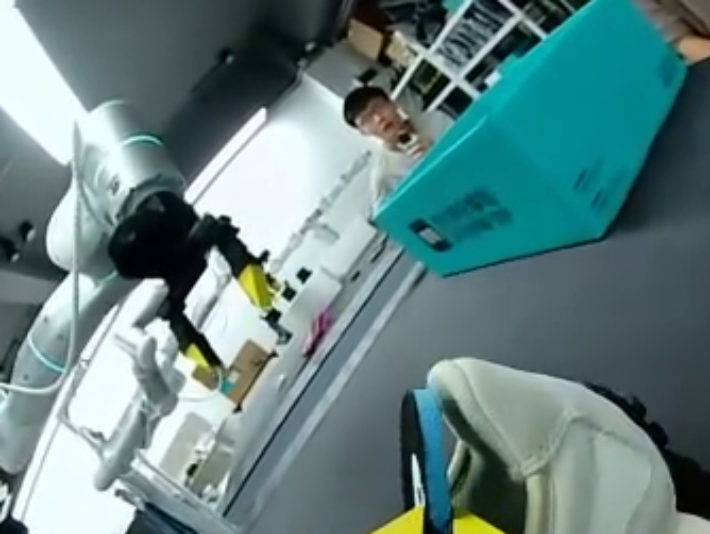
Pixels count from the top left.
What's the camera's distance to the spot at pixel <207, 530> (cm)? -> I'd say 177.3 cm.
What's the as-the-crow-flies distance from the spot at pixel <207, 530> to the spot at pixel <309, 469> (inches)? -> Approximately 63.2 in.
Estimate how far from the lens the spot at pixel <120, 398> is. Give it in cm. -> Roughly 431.0 cm from the viewpoint.
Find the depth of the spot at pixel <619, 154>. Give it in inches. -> Maybe 13.6 in.
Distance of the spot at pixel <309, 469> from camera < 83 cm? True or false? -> True
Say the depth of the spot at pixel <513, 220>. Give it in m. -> Estimated at 0.409 m.
